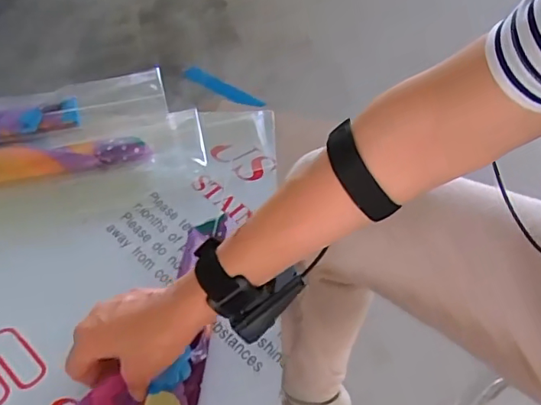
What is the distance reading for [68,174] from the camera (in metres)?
0.62

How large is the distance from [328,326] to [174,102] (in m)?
0.68

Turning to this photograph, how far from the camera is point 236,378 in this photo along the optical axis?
48.9 centimetres

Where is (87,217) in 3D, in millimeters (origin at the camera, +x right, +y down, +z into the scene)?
(-200, 16, 597)

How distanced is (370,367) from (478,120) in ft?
2.34

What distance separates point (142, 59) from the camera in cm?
128.2

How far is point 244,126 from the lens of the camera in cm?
65.2

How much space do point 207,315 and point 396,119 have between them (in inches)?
7.99

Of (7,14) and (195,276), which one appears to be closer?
(195,276)

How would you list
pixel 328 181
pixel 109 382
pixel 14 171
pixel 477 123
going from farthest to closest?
1. pixel 14 171
2. pixel 109 382
3. pixel 328 181
4. pixel 477 123

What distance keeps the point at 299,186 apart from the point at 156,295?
14.9 cm

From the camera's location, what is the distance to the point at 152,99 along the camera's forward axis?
0.67 meters

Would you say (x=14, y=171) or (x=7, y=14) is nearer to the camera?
(x=14, y=171)

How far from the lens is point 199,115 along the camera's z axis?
25.73 inches

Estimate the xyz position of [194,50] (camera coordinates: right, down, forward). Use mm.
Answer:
(-190, -379, 1336)

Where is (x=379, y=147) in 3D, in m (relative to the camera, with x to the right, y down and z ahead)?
(0.072, -0.037, 0.349)

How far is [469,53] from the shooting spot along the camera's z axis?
31.9cm

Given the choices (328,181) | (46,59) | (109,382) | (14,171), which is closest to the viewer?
(328,181)

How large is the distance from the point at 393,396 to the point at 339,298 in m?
0.36

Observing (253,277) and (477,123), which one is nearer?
(477,123)

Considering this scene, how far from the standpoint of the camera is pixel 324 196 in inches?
14.82

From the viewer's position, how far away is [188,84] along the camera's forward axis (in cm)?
123.2

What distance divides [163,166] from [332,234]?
284mm
